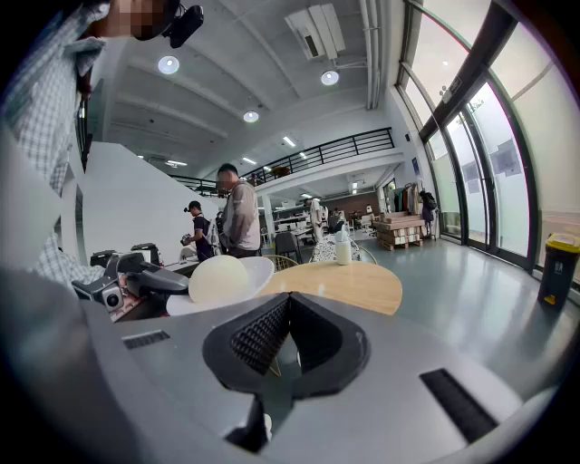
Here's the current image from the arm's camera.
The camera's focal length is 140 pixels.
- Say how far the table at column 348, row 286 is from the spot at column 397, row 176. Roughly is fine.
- approx. 5.3m
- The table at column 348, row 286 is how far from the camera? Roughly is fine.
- approx. 0.5m
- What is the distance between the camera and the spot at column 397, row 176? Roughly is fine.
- approx. 3.9m
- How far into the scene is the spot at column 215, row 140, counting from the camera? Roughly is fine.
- approx. 4.5m
